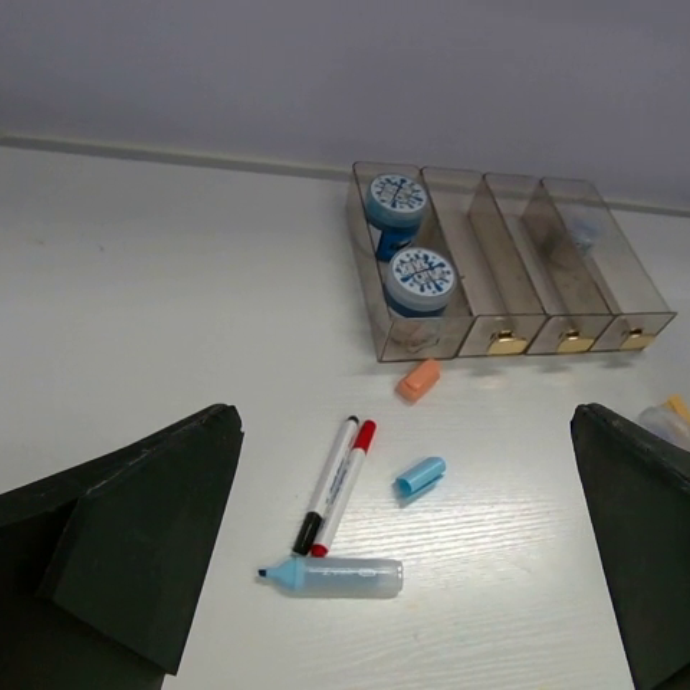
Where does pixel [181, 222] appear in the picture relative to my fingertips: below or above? above
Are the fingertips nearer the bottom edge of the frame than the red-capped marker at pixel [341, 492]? no
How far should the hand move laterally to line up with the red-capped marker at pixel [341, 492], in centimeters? left: 6 centimeters
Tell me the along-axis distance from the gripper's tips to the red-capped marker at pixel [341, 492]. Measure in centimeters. 11 centimeters
